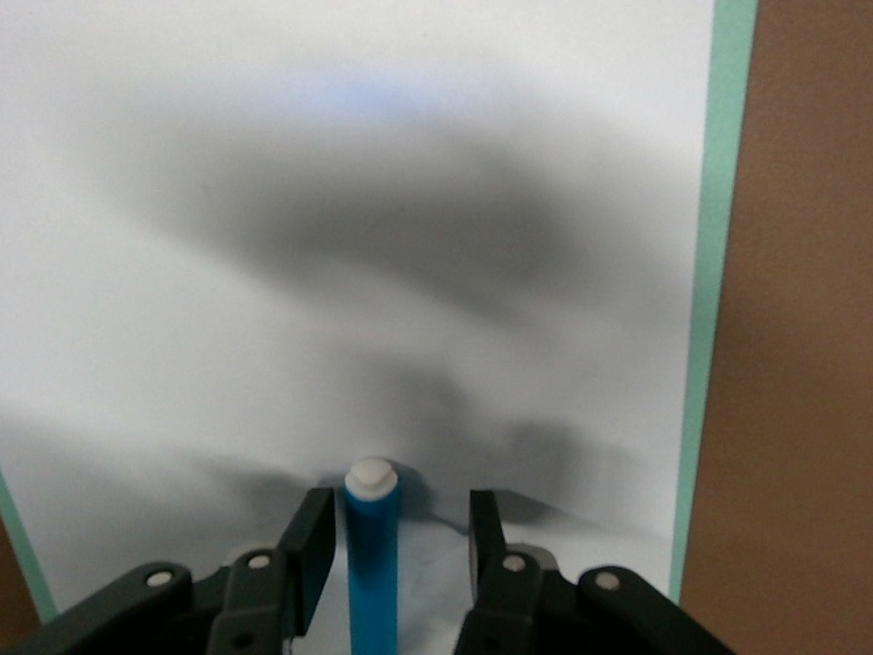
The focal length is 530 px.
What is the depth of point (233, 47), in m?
0.125
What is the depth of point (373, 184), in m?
0.134
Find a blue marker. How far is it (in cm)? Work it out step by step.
Pixel: (371, 494)
Edge pixels: (348, 556), (397, 556)
Size in pixels = 397 - 348 = 49 px
True size ≈ 1.4 cm
Depth = focal length · true size / size in pixels = 530 · 1.4 / 49 = 15.1 cm
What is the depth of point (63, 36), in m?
0.125
